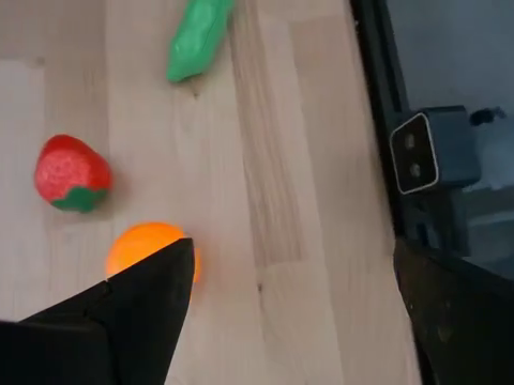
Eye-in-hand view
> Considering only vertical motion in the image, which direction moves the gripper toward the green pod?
up
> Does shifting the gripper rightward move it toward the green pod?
no
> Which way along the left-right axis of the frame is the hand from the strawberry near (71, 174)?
right
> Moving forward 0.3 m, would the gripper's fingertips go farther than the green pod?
yes
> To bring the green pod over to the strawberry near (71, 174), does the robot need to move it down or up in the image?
down
